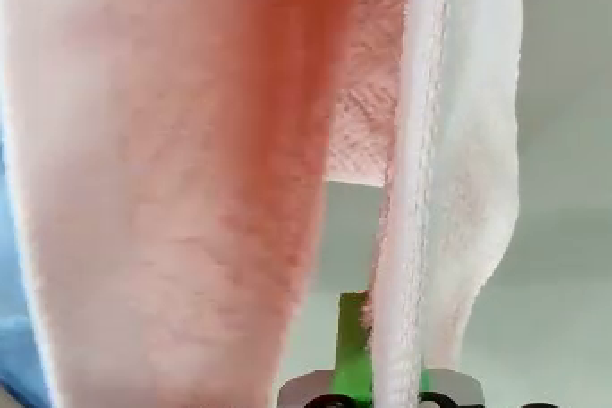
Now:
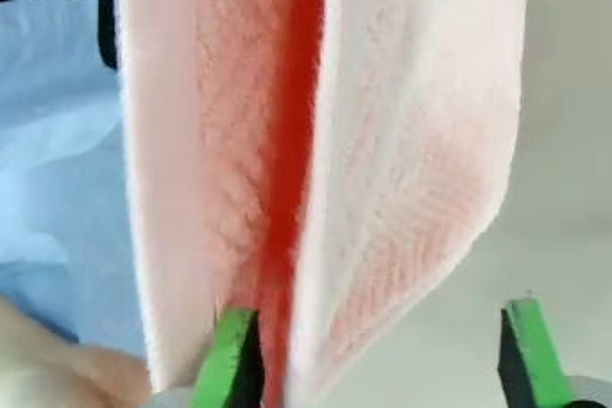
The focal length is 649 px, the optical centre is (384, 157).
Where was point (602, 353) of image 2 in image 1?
[596, 356]
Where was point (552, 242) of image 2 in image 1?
[544, 244]
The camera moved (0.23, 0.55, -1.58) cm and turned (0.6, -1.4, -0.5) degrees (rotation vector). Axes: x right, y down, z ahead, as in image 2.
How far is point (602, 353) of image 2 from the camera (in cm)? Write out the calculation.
In image 1: (596, 356)
Lens distortion: too large to triangulate
Depth by eye ≈ 51.7 cm
